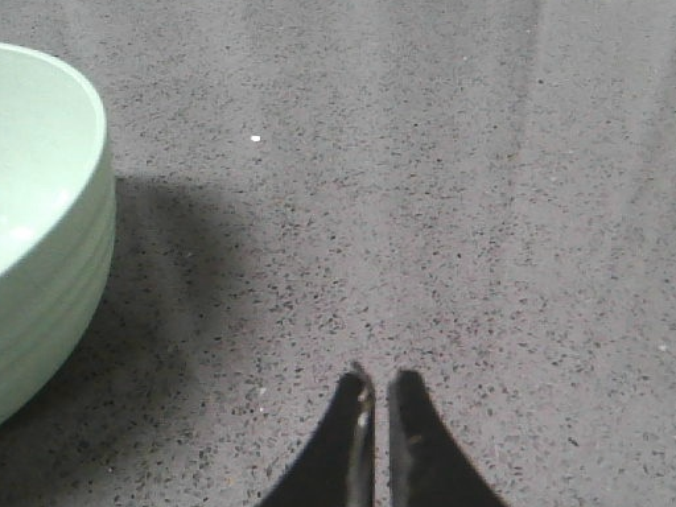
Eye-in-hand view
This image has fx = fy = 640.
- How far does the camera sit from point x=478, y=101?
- Somewhere near 410 mm.
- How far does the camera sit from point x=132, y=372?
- Somewhere near 273 mm.
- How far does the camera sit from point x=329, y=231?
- Somewhere near 329 mm.
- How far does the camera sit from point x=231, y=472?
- Somewhere near 237 mm.
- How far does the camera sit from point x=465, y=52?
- Somewhere near 459 mm.
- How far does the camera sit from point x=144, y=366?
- Somewhere near 275 mm.
